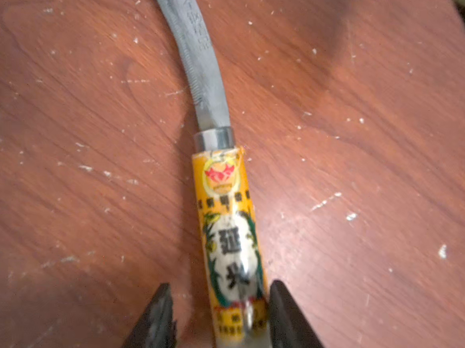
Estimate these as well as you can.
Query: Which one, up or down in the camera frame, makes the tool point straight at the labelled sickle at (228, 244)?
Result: up
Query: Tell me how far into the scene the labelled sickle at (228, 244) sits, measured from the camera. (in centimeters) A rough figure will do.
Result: 9
